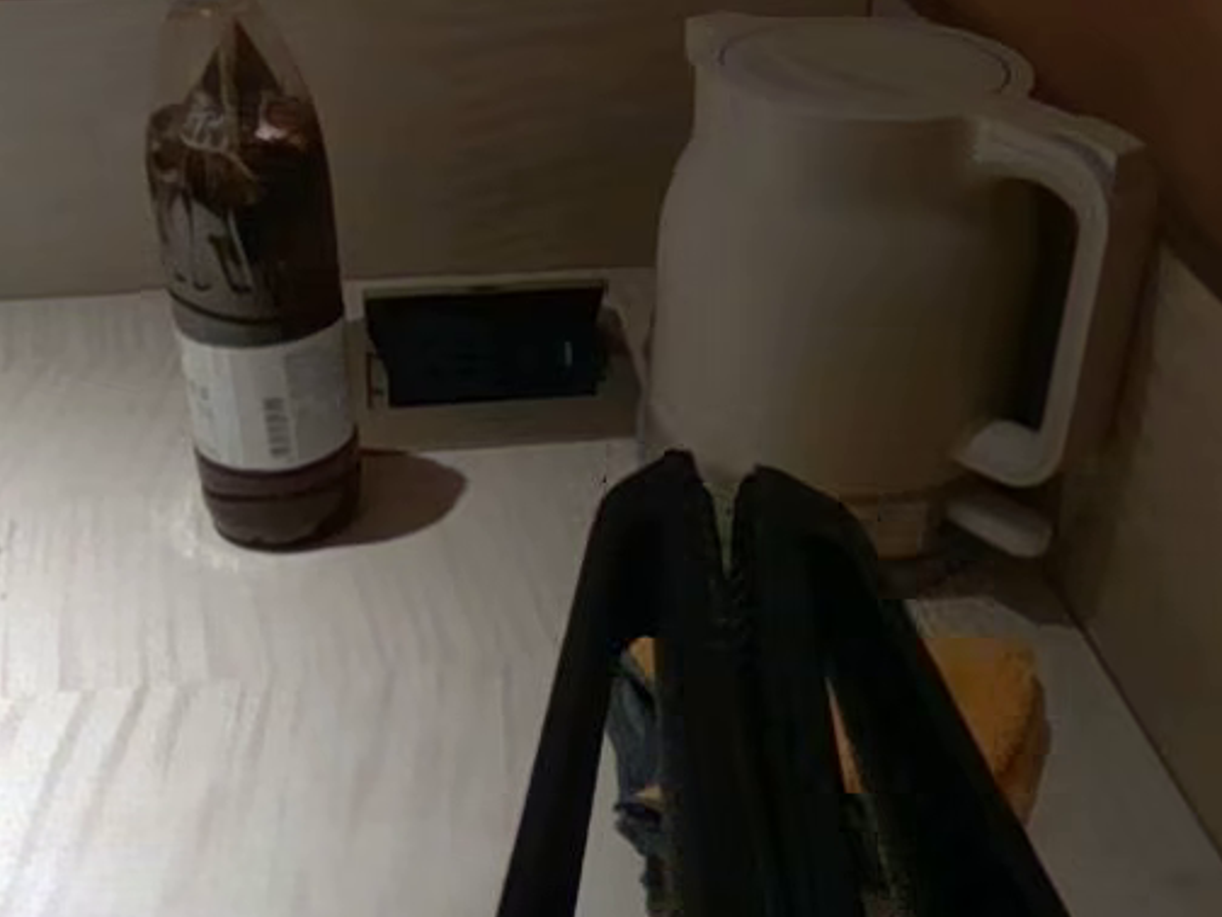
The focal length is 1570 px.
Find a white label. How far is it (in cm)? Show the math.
Location: (267, 394)
Edges: (189, 403), (348, 394)
Span in pixels = √((348 − 189)² + (403 − 394)²) = 159 px
Real span ≈ 6.0 cm
Distance = focal length × real span / span in pixels = 1570 × 6.0 / 159 = 59.2 cm
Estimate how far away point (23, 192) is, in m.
0.788
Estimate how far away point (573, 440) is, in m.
0.709
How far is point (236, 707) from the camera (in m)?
0.558
